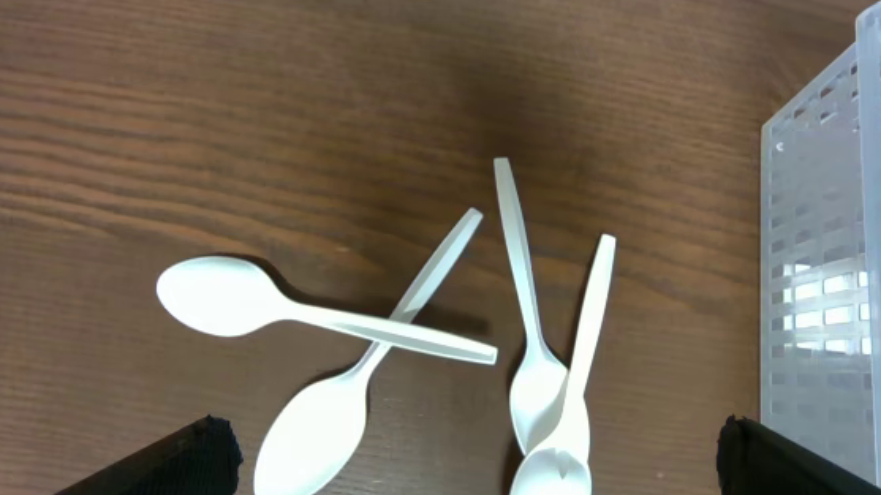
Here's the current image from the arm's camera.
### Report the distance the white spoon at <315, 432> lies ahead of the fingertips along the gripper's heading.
Along the gripper's pointing direction, the white spoon at <315, 432> lies ahead of the fingertips by 0.104 meters.

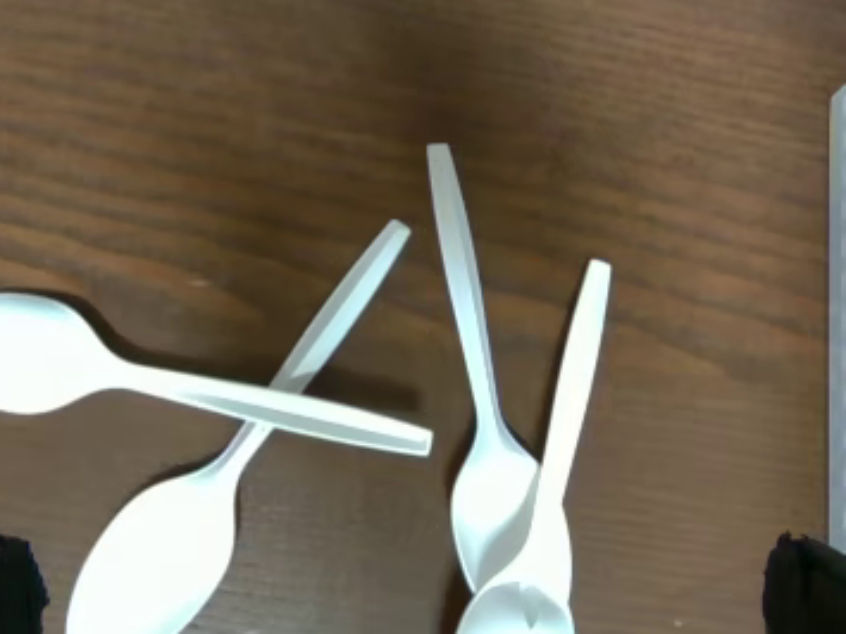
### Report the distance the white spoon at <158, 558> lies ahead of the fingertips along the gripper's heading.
Along the gripper's pointing direction, the white spoon at <158, 558> lies ahead of the fingertips by 0.104 meters.

